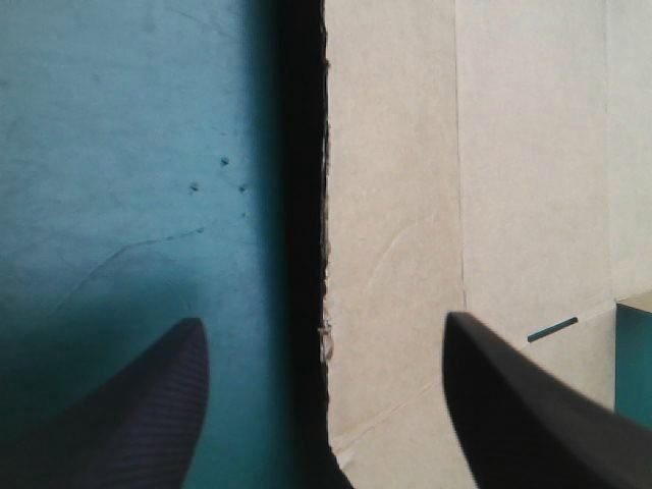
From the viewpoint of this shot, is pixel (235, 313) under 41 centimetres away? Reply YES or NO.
YES
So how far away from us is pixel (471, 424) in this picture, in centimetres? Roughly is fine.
about 10 centimetres
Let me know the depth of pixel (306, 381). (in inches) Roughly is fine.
about 7 inches
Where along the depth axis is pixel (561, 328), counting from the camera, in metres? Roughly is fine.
about 0.31 metres
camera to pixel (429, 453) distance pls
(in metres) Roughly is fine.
about 0.23 metres
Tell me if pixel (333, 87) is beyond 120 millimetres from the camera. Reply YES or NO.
YES
